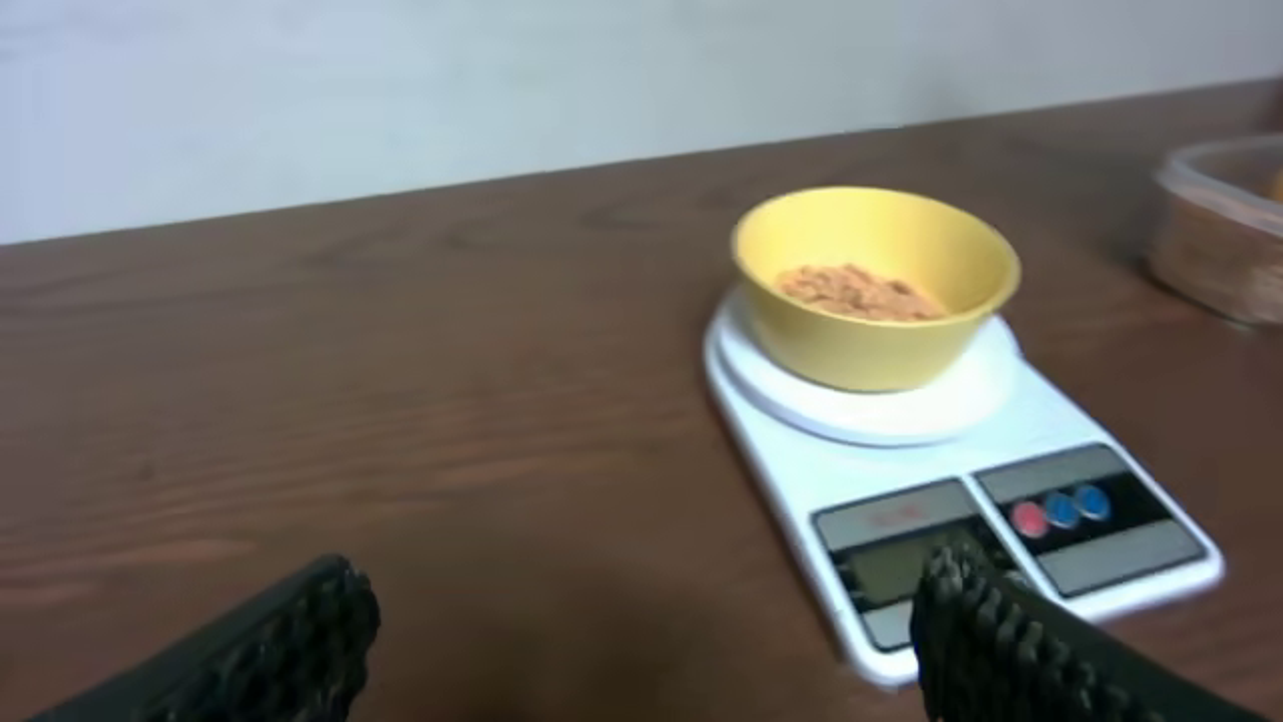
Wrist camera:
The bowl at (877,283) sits 32.5 cm from the camera.
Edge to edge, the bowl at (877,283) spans 10.4 cm.
